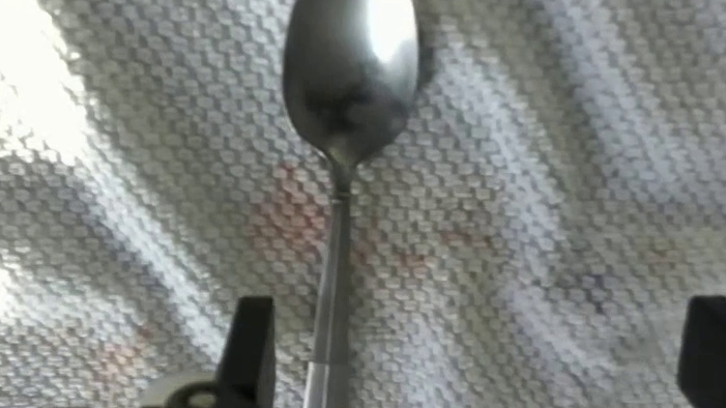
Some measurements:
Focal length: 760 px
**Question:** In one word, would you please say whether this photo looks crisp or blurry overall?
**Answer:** Blurry

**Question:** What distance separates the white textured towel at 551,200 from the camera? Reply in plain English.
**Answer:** The depth of the white textured towel at 551,200 is 21.1 centimetres.

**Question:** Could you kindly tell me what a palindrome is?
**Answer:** A palindrome is a word or phrase that reads the same forwards and backwards.

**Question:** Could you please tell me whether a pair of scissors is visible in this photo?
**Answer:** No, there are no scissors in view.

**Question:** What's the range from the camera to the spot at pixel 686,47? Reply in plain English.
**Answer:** The distance from the camera to the spot at pixel 686,47 is 20.1 centimetres.

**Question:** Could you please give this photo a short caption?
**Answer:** Metal spoon on textured cloth

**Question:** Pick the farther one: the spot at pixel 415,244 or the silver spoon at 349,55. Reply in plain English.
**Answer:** Comparing the spot at pixel 415,244 with the silver spoon at 349,55, the object at greater depth is the spot at pixel 415,244.

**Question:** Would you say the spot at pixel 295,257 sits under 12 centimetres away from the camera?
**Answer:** No

